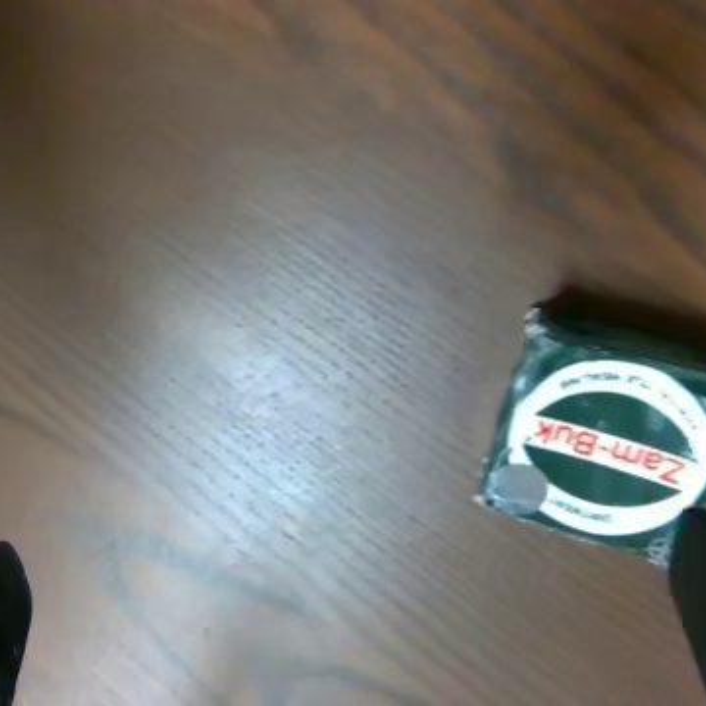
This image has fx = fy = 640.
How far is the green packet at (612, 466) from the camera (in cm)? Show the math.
Actual span ≈ 6.5 cm
Edges: (588, 541), (655, 335)
Span in pixels = √((655 - 588)² + (541 - 335)²) = 217 px
Depth = focal length · actual span / span in pixels = 640 · 6.5 / 217 = 19.2 cm
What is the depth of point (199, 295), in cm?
23.5
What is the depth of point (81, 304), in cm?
25.0
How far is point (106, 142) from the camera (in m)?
0.227
